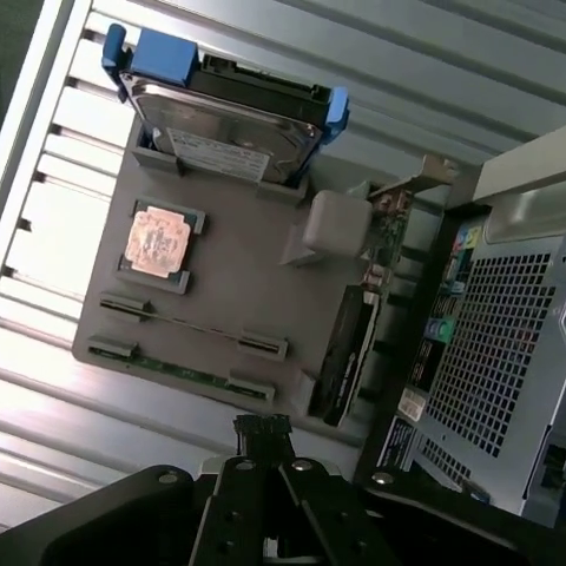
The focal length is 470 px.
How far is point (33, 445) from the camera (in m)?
0.370
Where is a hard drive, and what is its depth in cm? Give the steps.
Pixel: (247, 124)
Edges: (114, 80), (323, 144)
Apparent size = √((323 − 114)² + (144 − 80)²) = 219 px
Real size ≈ 11.0 cm
Distance = focal length × real size / apparent size = 470 × 11.0 / 219 = 23.6 cm
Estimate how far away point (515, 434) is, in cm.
22.4
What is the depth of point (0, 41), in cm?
117.9
